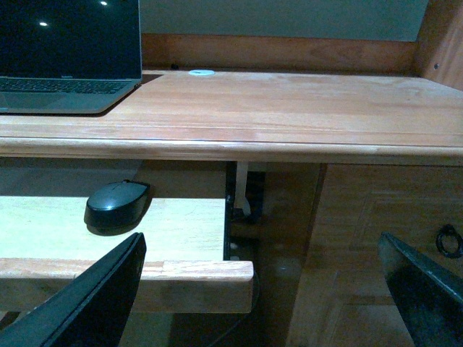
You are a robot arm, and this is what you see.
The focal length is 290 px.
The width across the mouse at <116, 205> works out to 60 mm.
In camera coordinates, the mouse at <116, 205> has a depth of 308 mm.
